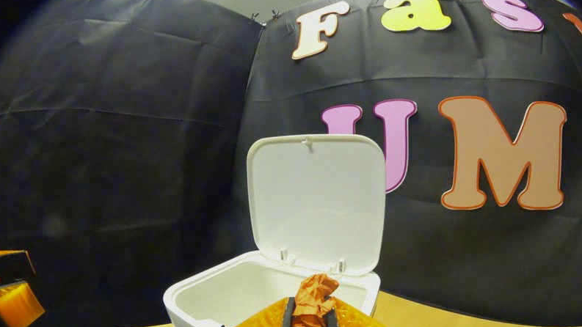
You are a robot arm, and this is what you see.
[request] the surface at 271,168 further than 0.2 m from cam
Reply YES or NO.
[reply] YES.
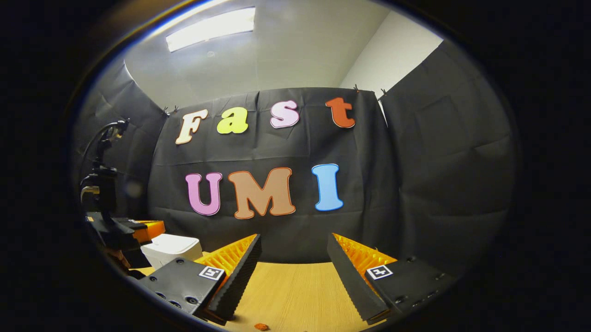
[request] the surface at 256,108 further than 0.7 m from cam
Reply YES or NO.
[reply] YES.
